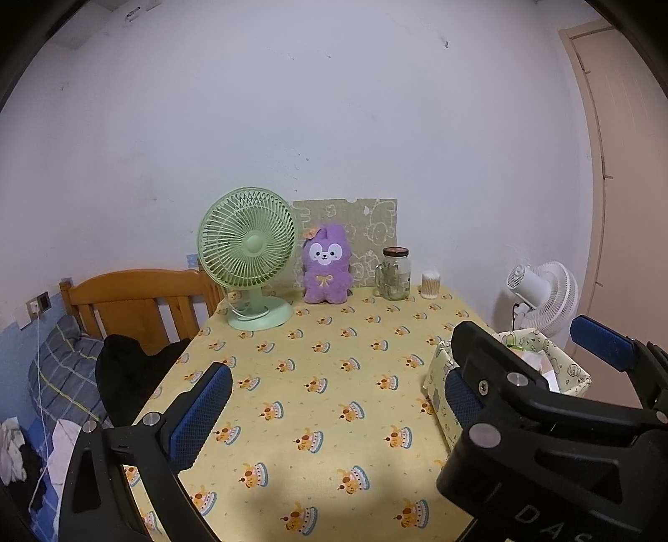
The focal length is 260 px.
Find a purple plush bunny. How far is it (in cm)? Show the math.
Location: (327, 269)
Edges: (326, 225), (328, 303)
Apparent size = √((328 - 326)² + (303 - 225)²) = 78 px
True size ≈ 23.1 cm
Depth = focal length × true size / apparent size = 260 × 23.1 / 78 = 77.0 cm
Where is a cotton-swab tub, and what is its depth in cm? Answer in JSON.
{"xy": [431, 284], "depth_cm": 71.7}
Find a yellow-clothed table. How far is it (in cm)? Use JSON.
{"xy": [334, 375], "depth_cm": 43.7}
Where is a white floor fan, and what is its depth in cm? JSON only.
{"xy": [543, 298], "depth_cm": 67.6}
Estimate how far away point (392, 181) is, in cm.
72.8
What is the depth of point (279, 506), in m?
0.20
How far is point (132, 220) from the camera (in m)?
0.69
